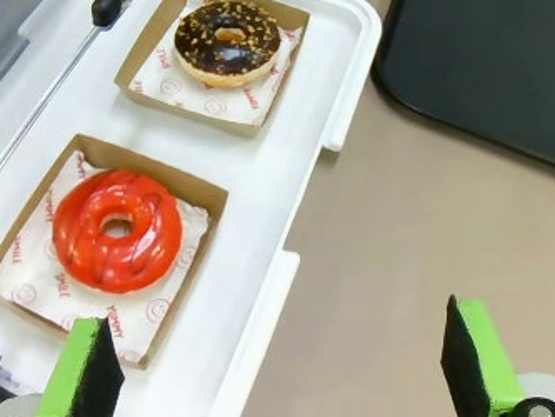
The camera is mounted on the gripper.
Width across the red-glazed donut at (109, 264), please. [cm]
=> 8.9
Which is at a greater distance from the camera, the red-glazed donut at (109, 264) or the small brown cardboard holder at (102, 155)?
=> small brown cardboard holder
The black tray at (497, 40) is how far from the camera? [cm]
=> 58.9
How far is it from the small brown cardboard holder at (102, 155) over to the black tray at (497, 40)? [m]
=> 0.417
